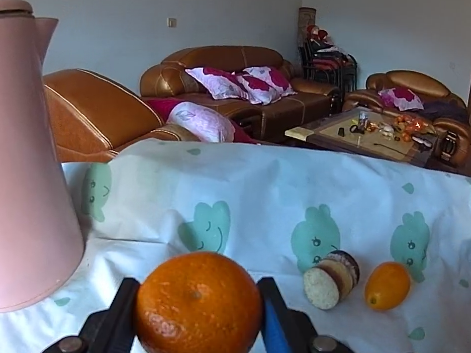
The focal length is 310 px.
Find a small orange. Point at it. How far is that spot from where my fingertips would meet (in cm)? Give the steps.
Where the fingertips would meet: pixel (197, 288), depth ≈ 13.1 cm
Small orange: pixel (199, 307), depth ≈ 9.3 cm
Forward = object depth − fingertip depth = 9.3 − 13.1 = -3.8 cm
Right of the fingertips ≈ 0.1 cm
Down from the fingertips ≈ -0.4 cm
Distance = √(forward² + right² + down²) = √((-3.8)² + 0.1² + (-0.4)²) = 3.8 cm
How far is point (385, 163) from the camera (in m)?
0.261
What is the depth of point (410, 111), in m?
2.593
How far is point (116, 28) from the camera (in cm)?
207.9
